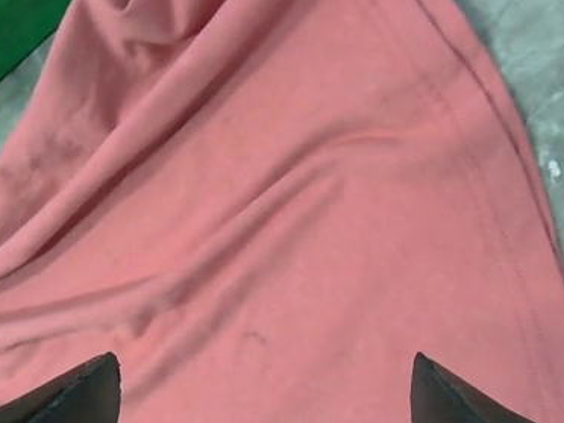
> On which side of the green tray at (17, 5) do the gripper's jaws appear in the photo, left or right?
right
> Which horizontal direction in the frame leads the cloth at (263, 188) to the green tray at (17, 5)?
left
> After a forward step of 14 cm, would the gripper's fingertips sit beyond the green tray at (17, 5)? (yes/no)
no
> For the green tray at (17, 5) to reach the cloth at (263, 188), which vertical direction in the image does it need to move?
down
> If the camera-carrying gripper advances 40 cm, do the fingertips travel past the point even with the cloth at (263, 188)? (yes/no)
yes
